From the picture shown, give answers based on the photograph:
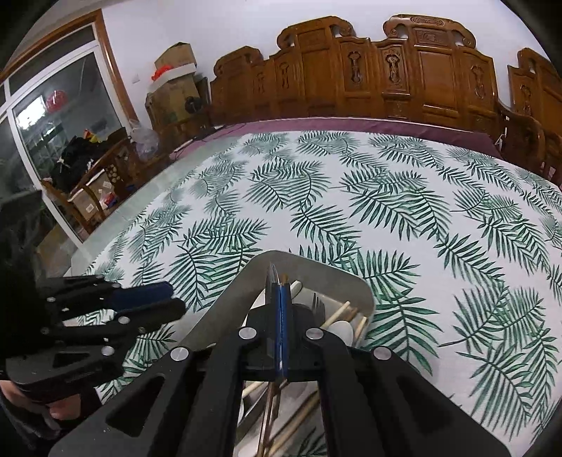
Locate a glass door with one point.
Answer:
(60,123)

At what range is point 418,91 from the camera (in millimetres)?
739

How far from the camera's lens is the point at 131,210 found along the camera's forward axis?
0.572 metres

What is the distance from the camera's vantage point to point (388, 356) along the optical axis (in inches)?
2.45

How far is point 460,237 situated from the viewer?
21.2cm

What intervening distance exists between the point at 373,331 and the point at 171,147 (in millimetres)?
1896

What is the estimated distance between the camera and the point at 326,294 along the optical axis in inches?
8.20

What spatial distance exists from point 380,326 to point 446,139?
2.999 ft

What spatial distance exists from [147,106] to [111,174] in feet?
3.697

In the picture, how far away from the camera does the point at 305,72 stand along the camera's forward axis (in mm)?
1057

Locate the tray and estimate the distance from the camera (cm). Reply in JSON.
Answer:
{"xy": [228, 309], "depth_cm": 19.5}

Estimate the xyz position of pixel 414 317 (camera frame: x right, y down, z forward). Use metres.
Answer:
(0.131, 0.078, 0.170)

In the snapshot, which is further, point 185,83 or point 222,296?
point 185,83

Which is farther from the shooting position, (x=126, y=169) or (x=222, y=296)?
(x=126, y=169)

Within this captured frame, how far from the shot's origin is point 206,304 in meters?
0.247

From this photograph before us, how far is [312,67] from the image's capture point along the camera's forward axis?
3.305 feet

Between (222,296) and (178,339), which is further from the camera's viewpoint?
(178,339)

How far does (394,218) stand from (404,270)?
0.281 feet

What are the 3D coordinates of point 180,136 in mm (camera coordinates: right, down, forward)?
(-838, -846, 1540)
